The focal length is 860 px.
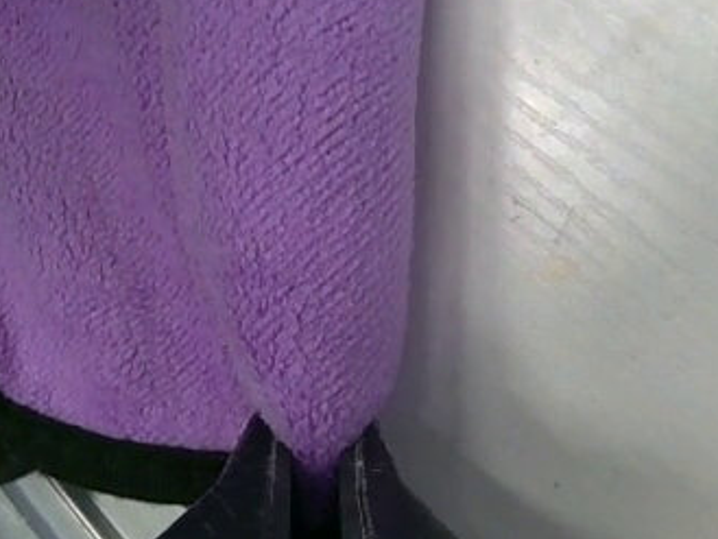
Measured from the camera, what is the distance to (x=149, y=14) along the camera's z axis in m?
0.143

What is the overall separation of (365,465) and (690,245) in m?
0.055

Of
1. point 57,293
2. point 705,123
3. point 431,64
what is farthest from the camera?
point 57,293

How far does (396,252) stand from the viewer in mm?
132

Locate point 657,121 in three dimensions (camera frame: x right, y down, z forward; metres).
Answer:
(0.042, -0.021, 0.124)

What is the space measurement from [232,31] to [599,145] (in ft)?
0.183

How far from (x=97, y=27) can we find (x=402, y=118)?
59mm

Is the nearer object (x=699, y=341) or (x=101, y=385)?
(x=699, y=341)

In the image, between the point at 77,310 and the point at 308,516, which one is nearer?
the point at 308,516

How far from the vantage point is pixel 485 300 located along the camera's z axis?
0.462 ft

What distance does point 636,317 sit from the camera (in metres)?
0.128

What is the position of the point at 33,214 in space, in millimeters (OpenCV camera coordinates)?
(-62, -10, 162)

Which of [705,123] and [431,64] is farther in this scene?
[431,64]

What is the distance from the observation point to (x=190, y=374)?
6.01 inches

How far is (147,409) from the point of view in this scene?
0.157 metres

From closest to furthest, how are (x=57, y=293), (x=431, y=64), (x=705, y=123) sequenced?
(x=705, y=123)
(x=431, y=64)
(x=57, y=293)

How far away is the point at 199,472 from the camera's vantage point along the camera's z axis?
0.507ft

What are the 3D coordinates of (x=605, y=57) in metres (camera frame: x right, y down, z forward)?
(0.035, -0.030, 0.127)

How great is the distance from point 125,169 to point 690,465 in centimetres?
10.5

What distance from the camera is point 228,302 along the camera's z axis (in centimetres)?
12.9

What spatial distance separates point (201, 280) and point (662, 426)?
0.242 feet

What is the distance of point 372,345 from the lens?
129 millimetres
